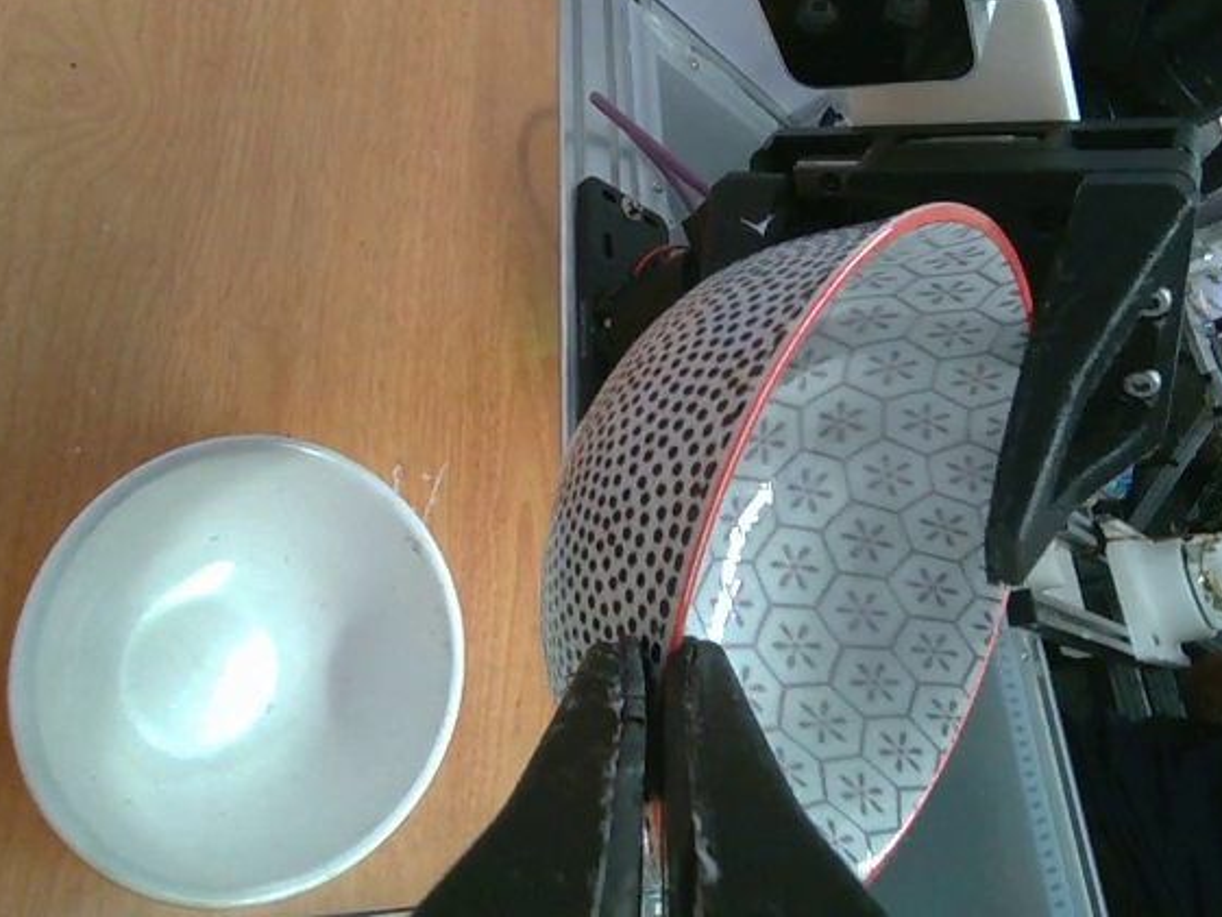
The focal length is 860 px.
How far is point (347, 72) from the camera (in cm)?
38.5
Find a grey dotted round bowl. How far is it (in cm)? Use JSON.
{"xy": [776, 480], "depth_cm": 16.2}
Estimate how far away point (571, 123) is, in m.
0.503
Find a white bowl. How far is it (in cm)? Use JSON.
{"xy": [240, 656], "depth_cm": 25.6}
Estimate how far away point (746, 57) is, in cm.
70.3
